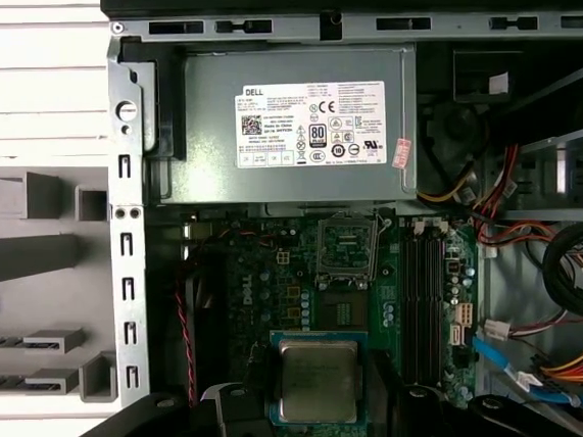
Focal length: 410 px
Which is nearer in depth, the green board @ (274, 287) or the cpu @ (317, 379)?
The cpu.
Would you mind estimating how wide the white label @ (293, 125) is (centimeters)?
4.3 centimeters.
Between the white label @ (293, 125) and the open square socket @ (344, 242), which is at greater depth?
The open square socket.
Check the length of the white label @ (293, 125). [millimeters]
77 millimeters.
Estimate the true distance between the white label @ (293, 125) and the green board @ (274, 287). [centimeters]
17.9 centimeters.
